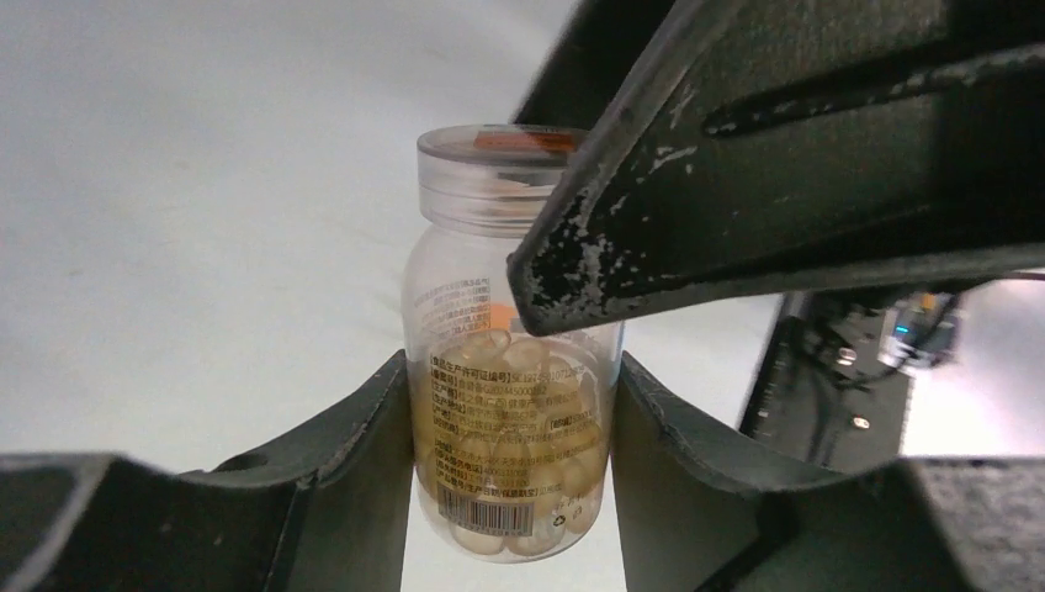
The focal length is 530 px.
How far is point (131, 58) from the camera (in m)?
0.43
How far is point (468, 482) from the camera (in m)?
0.11
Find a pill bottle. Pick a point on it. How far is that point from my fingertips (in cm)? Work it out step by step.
Where the fingertips would meet: at (520, 365), depth ≈ 14.9 cm
Pill bottle: at (513, 391), depth ≈ 10.3 cm
Ahead = object depth − fingertip depth = 10.3 − 14.9 = -4.6 cm
Right of the fingertips ≈ -0.1 cm
Down from the fingertips ≈ -0.1 cm
Straight-line distance = √(ahead² + right² + down²) = √((-4.6)² + (-0.1)² + (-0.1)²) = 4.6 cm
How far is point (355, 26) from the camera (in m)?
0.49
